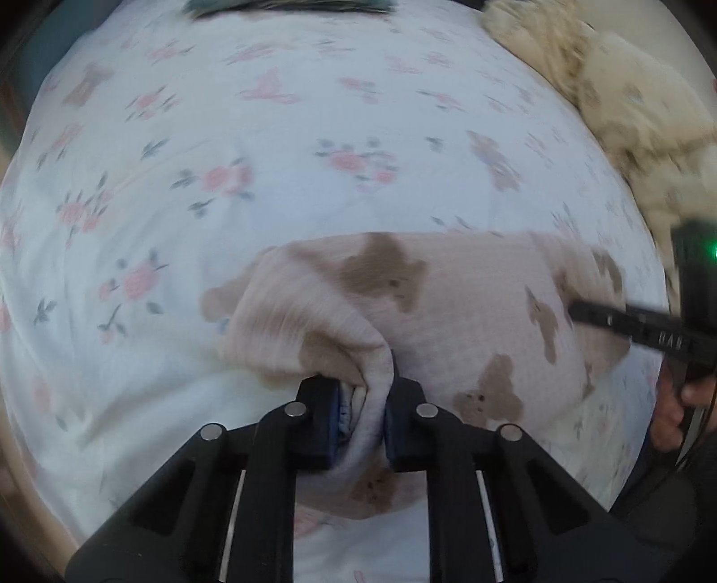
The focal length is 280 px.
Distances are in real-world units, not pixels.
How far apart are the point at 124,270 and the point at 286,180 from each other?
114 mm

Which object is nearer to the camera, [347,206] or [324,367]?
[324,367]

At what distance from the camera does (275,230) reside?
0.150 m

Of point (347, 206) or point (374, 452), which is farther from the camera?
point (347, 206)

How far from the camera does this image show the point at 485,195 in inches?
8.51

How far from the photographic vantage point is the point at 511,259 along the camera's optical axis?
0.516 feet

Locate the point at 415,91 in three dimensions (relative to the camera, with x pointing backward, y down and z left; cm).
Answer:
(-23.3, -20.8, -5.8)

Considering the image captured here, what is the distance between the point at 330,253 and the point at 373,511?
115 mm

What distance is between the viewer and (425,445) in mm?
67

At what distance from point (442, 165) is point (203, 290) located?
0.201 meters

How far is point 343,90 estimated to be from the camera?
0.200 metres

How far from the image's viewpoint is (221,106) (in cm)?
16.1

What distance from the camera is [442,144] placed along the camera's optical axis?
0.716 feet

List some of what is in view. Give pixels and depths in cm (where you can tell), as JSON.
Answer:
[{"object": "flowered bedsheet", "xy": [269, 135], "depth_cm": 16.7}, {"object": "cream blanket", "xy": [628, 99]}, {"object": "pants", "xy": [448, 305], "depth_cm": 13.0}]

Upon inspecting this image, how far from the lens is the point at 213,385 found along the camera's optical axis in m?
0.115

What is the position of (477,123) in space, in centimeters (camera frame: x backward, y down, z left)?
(-24.8, -18.4, -13.1)

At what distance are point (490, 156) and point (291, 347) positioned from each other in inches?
10.37

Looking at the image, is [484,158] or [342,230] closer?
[342,230]
